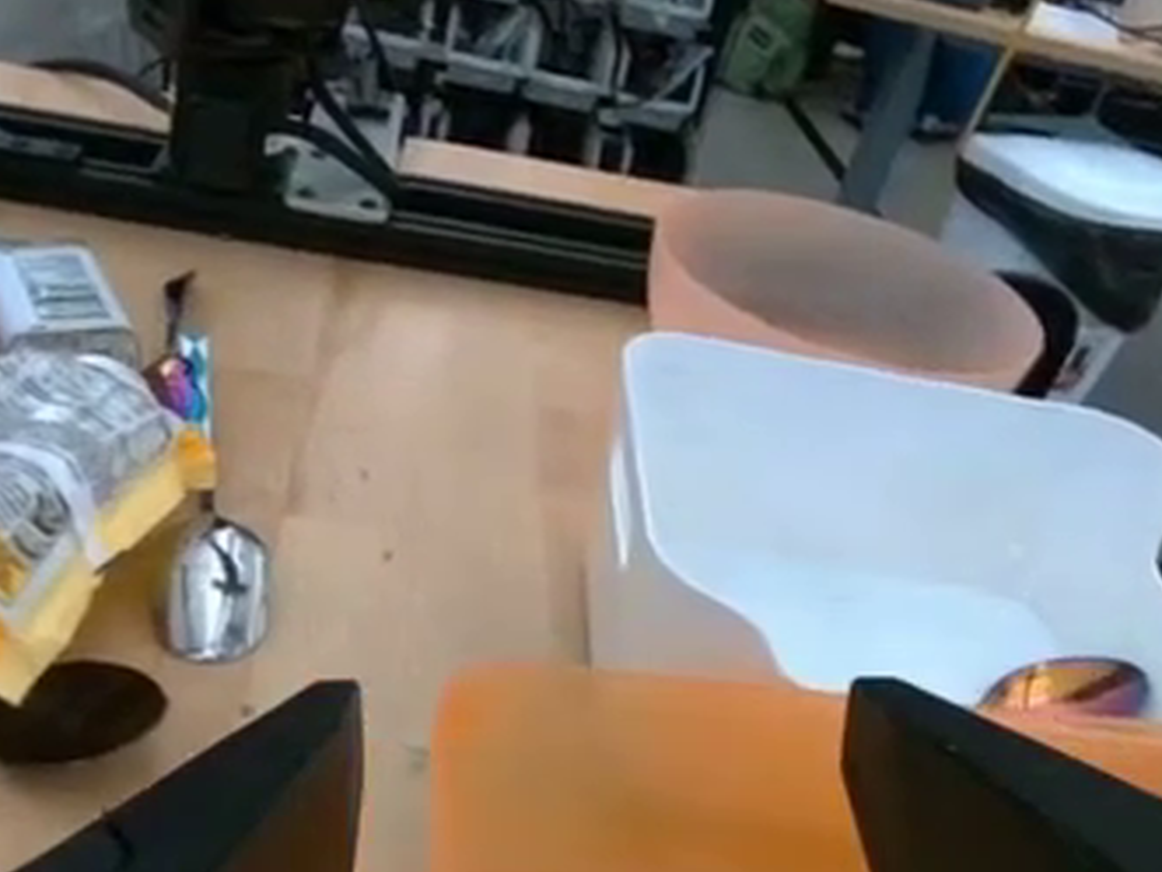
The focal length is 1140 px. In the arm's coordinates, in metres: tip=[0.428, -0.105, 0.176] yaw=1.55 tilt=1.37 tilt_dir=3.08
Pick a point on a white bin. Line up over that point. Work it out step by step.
White bin: pixel (946, 558)
Going straight down, the gripper lands: below the image
Gap right in the image ≈ 0.185 m
Gap up in the image ≈ 0.269 m
Image right, in the arm's axes = (cos(yaw), sin(yaw)) = (cos(1.55), sin(1.55)) = (0.021, 1.000)
Image up, in the arm's axes = (-sin(yaw), cos(yaw)) = (-1.000, 0.021)
Move = gap right × image right + gap up × image up = 0.185 × (0.021, 1.000) + 0.269 × (-1.000, 0.021) = (-0.265, 0.191) m
Goal = tip + move = (0.428, -0.105) + (-0.265, 0.191) = (0.163, 0.086) m
Distance to move = √((-0.265)² + 0.191²) = 0.327 m
Lined up before moving (within 0.02 m)? 0.327 ≥ 0.02, so no
